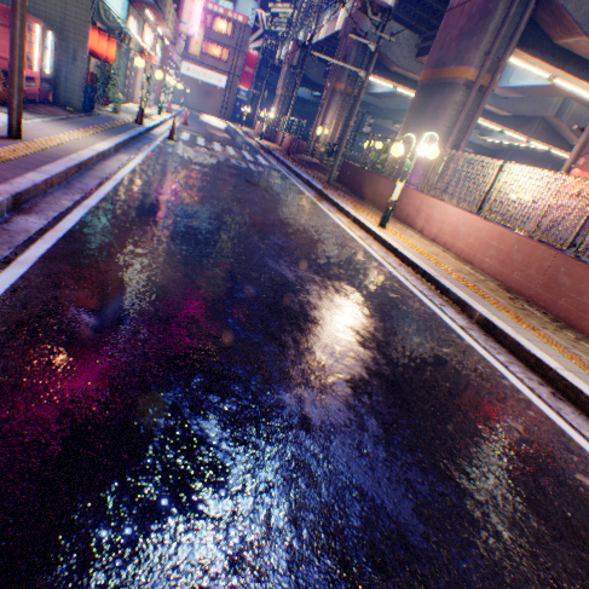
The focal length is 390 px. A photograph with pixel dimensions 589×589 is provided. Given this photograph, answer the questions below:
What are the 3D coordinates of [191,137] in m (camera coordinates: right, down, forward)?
(-5.02, -7.58, 18.44)

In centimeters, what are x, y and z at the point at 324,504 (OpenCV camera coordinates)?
(16, 115, 212)

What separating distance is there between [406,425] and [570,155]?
9.77 metres

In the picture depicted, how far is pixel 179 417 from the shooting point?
7.58ft

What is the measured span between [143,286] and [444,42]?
16184 millimetres

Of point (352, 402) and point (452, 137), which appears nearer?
point (352, 402)

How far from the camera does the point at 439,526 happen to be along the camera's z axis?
2.27 m

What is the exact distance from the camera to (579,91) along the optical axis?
16.4 m

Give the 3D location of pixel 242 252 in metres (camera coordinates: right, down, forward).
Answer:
(-0.76, -0.60, 5.50)

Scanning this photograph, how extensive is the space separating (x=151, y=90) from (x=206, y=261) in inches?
1091

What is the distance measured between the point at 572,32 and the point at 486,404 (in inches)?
613

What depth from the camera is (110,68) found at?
15521 mm

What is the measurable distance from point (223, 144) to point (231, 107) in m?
39.9

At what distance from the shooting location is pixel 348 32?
24979mm

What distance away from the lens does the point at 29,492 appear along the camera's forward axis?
1624 mm

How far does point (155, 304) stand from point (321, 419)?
1770 mm

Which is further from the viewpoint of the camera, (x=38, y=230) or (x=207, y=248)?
(x=207, y=248)

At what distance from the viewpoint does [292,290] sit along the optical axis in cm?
478

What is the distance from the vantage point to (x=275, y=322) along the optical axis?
12.7ft

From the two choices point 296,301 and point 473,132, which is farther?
point 473,132

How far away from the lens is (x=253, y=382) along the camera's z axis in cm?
287

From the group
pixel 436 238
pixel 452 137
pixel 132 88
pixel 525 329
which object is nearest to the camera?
pixel 525 329

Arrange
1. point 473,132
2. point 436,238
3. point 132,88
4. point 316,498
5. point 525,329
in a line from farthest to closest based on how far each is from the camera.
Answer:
1. point 473,132
2. point 132,88
3. point 436,238
4. point 525,329
5. point 316,498
